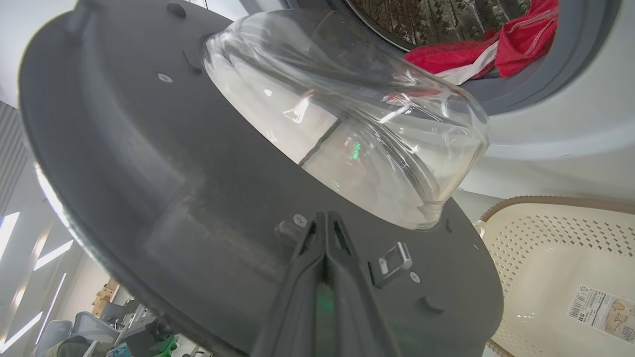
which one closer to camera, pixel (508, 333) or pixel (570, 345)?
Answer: pixel (570, 345)
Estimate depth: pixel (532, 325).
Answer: 0.384 metres
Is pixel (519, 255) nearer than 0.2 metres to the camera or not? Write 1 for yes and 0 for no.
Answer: 0
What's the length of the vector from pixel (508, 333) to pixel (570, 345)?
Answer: 0.081 metres
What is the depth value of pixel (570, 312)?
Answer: 0.351 metres
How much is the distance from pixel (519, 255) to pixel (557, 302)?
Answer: 0.091 metres
